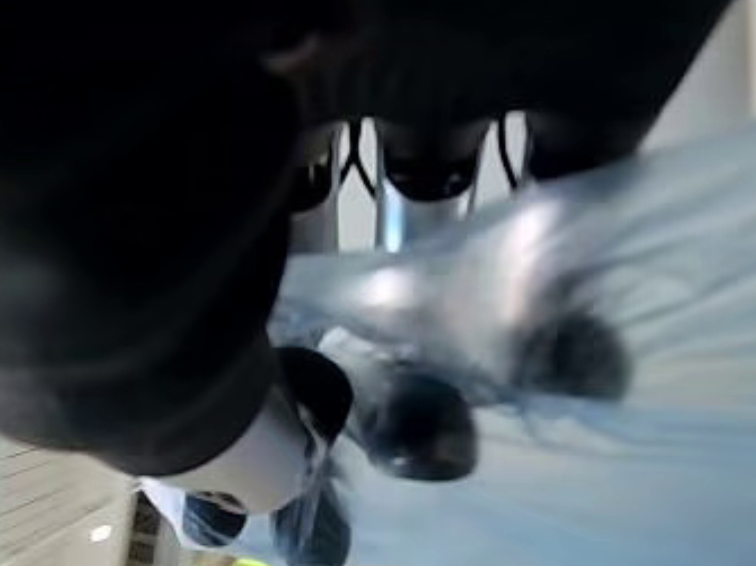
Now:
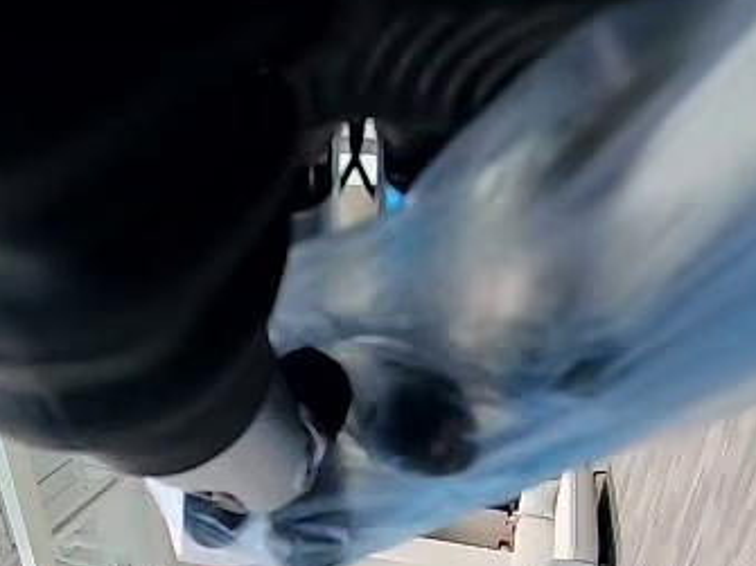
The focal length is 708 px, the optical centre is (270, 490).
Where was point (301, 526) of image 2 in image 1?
on the gripper
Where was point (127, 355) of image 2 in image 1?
on the gripper
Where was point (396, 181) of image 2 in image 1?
on the gripper
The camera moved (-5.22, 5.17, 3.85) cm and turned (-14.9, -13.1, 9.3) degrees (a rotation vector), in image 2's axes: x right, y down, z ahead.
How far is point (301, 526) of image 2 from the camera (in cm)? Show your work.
In image 1: it moves with the camera, so can't triangulate
Estimated depth ≈ 11.9 cm
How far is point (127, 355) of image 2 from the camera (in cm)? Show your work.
In image 1: it moves with the camera, so can't triangulate
Estimated depth ≈ 6.4 cm
